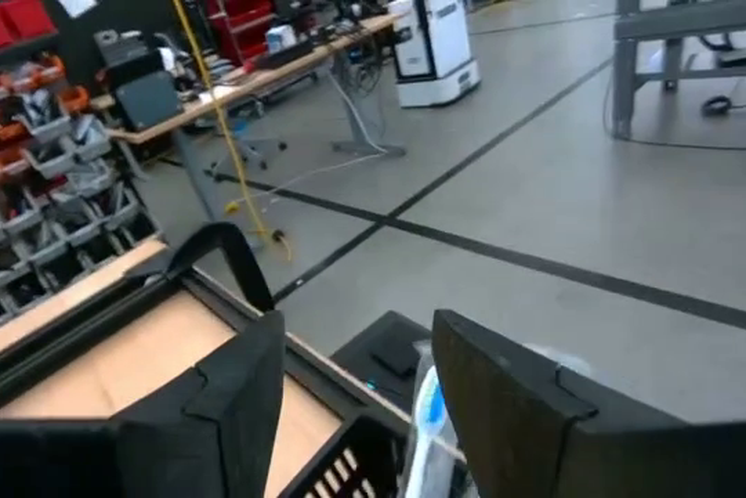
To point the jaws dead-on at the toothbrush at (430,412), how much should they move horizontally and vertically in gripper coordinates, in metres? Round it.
right: 0.04, down: 0.07
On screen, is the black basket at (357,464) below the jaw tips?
yes
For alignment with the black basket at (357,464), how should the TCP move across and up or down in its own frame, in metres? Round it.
right: 0.01, down: 0.12
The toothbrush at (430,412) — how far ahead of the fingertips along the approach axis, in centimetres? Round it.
6
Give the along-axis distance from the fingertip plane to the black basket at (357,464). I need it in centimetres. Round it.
7
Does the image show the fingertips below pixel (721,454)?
no
